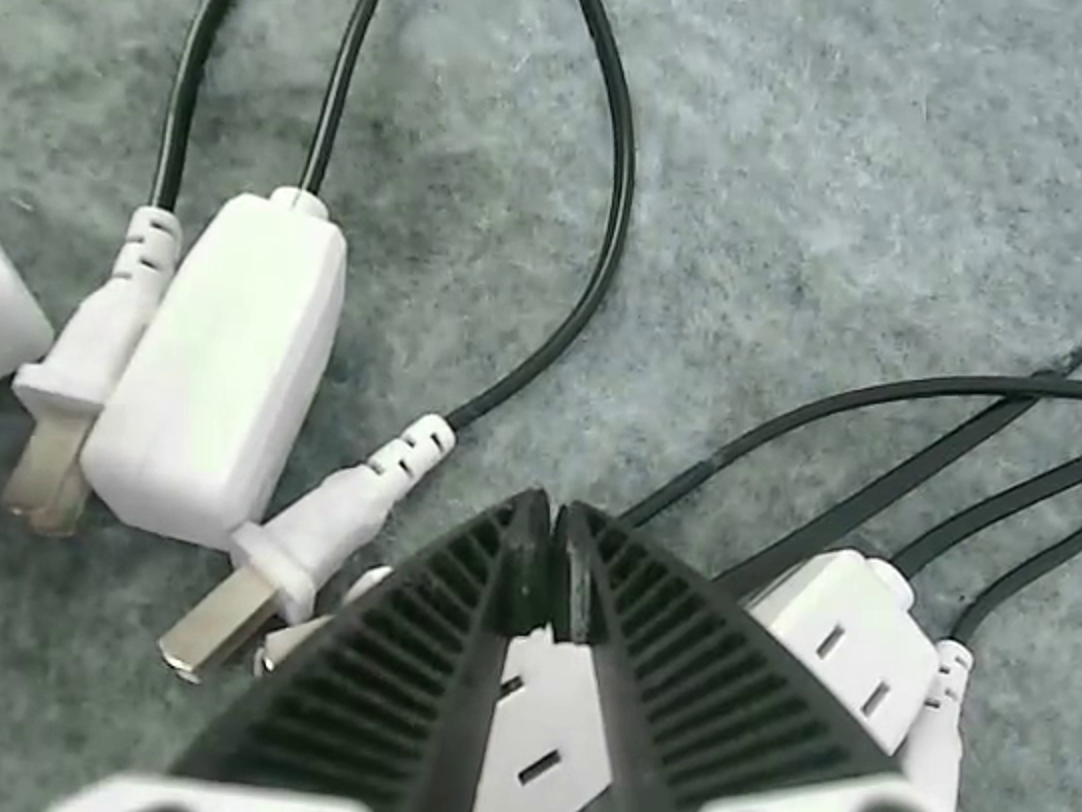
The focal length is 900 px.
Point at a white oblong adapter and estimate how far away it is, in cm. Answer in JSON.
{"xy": [195, 433], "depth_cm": 12.3}
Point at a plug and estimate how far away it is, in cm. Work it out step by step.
Position in the image: (67, 391)
Edge pixels: (20, 515), (139, 209)
Span in the image = sqrt((139 - 20)**2 + (515 - 209)**2) = 328 px
Real span ~ 5.1 cm
Depth = focal length * real span / span in the image = 900 * 5.1 / 328 = 14.0 cm
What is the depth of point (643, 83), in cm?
19.6
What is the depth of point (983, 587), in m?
0.184
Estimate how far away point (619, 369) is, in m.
0.174
